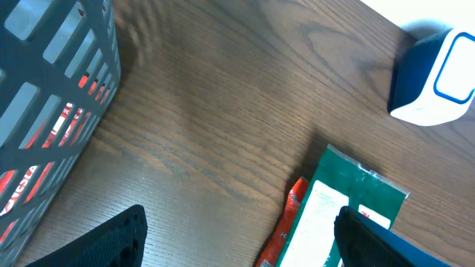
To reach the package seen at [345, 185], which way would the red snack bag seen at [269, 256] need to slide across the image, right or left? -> right
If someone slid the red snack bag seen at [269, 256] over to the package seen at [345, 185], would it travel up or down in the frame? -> up
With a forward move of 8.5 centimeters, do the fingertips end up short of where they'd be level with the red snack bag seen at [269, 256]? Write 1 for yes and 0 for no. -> 1
